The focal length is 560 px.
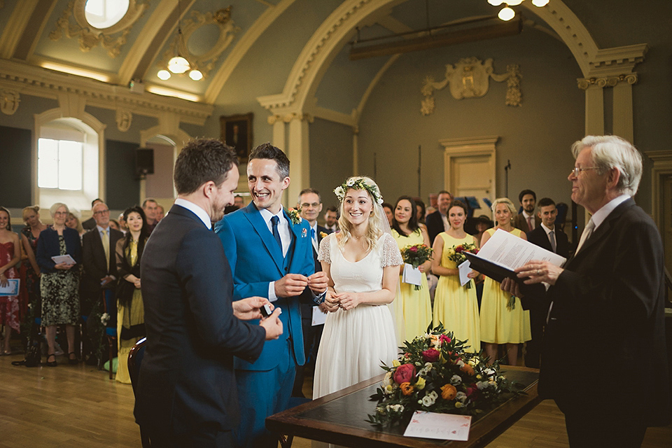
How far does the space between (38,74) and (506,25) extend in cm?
887

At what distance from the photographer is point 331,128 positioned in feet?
45.8

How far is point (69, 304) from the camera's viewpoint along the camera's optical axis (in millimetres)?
7012

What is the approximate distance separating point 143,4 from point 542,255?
37.0 ft

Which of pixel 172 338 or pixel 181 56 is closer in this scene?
pixel 172 338

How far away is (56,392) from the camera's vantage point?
219 inches

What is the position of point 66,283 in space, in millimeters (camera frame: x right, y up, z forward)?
(-3382, -752, 7035)

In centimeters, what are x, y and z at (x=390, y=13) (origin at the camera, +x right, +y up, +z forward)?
(125, 480, 1277)

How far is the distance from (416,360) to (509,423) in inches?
18.9

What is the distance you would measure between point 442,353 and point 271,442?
0.84 meters

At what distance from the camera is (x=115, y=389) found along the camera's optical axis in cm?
569

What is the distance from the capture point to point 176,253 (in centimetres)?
183

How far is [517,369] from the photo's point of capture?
9.68 ft

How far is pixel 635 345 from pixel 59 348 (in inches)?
305

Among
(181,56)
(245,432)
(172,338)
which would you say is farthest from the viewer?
(181,56)

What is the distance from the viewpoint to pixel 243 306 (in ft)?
6.95

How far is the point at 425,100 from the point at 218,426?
13.2m

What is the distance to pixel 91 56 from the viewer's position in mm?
11461

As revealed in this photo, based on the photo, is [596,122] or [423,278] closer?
[423,278]

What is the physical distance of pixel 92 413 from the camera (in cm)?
487

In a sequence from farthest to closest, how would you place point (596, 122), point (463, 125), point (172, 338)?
point (463, 125) → point (596, 122) → point (172, 338)

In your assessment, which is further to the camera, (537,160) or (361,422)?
(537,160)

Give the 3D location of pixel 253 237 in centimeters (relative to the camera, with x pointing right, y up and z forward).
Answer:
(-36, -6, 247)
